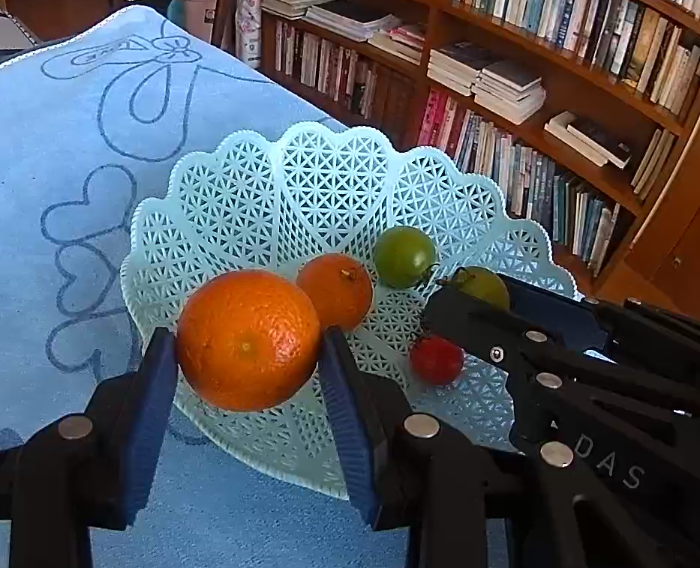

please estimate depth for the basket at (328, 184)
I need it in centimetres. approx. 27.9 cm
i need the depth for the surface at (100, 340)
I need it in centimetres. approx. 21.5 cm
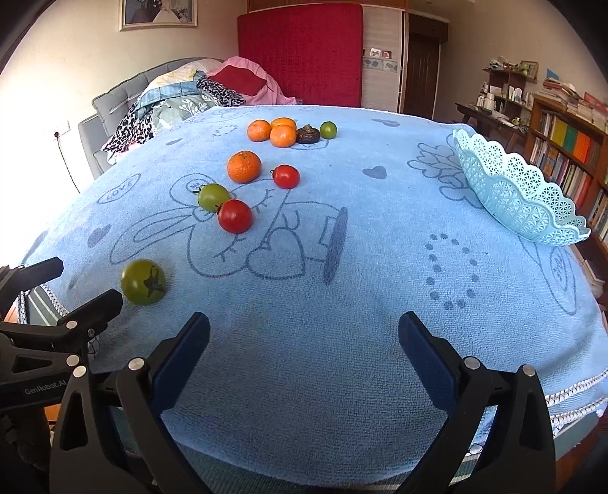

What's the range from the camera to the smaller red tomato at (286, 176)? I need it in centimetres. approx. 23.1 cm
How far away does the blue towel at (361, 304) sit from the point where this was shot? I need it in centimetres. approx. 14.4 cm
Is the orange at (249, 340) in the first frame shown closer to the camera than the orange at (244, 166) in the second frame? yes
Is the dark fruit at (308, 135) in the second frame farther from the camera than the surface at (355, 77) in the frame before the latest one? no
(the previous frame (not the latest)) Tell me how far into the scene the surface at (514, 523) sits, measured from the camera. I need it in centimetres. approx. 7.6 cm
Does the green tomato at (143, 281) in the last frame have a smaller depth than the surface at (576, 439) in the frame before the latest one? no
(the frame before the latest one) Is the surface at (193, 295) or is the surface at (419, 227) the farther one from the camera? the surface at (419, 227)
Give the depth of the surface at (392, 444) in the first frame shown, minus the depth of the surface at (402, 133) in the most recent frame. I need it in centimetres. -30.1 cm
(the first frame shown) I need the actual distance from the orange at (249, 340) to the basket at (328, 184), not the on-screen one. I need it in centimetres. approx. 18.5 cm
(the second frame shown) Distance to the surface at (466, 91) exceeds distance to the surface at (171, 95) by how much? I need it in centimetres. approx. 140.2 cm
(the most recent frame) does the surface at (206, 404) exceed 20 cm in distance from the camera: no
